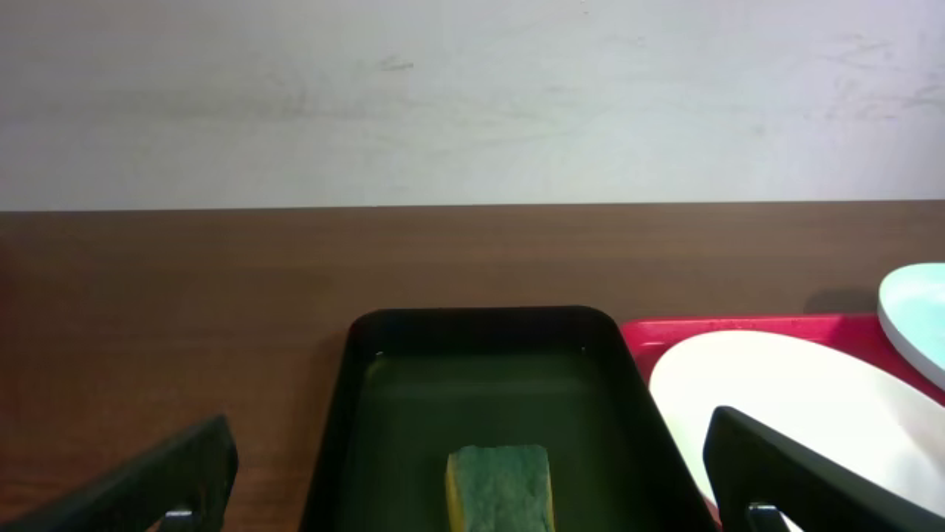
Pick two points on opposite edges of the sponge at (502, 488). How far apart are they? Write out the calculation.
Physical span ≈ 5.2 cm
Edge pixels: (446, 490), (549, 488)
Span in the image = sqrt((549 - 446)^2 + (490 - 488)^2) = 103 px
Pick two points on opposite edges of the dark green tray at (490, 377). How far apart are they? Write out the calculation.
Physical span ≈ 18.7 cm
Edge pixels: (330, 419), (660, 419)
Span in the image = 660 - 330 = 330 px
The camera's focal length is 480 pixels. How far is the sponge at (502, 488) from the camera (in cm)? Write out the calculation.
Depth = focal length * physical span / span in the image = 480 * 5.2 / 103 = 24.2 cm
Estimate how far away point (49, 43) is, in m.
0.51
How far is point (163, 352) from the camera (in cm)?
36.6
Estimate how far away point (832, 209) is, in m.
0.63
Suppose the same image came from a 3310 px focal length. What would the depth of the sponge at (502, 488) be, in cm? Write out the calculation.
Depth = focal length * physical span / span in the image = 3310 * 5.2 / 103 = 167.1 cm
